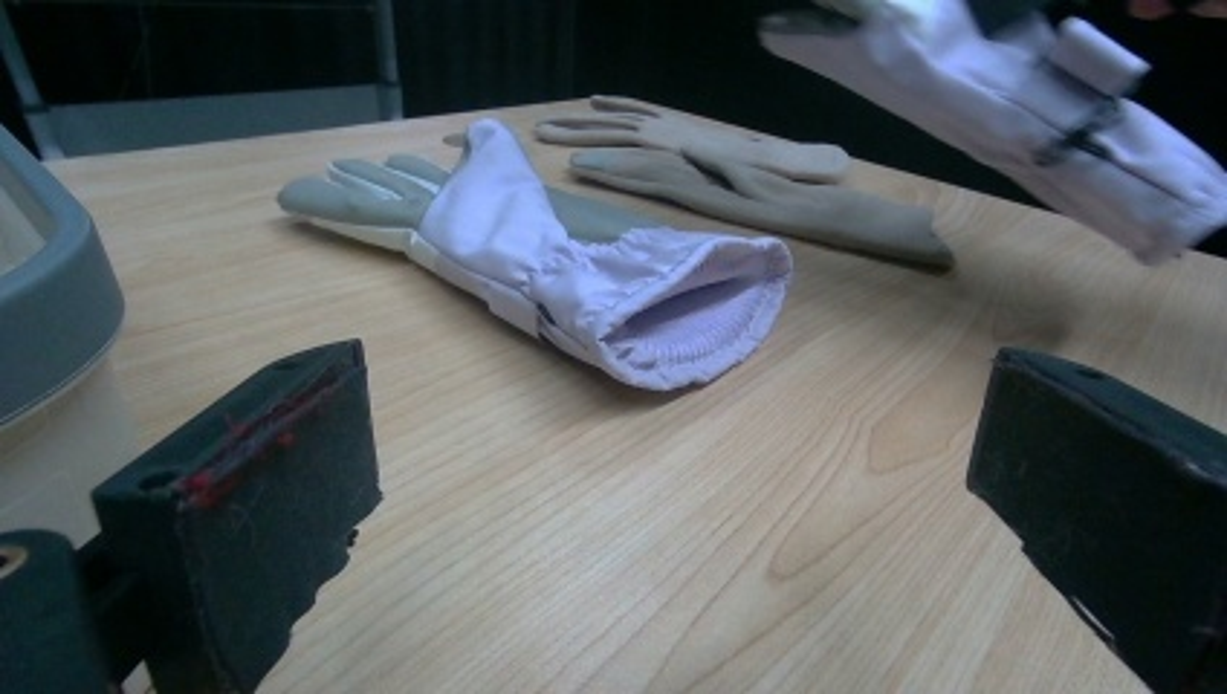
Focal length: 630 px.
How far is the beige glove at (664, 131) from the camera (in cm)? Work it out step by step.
Actual span ~ 24.0 cm
Endpoints: (555, 115), (850, 160)
Span in pixels = sqrt((850 - 555)**2 + (160 - 115)**2) = 298 px
Distance from the camera = focal length * actual span / span in pixels = 630 * 24.0 / 298 = 50.7 cm
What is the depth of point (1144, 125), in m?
0.238
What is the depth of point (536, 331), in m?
0.232
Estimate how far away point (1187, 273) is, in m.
0.368
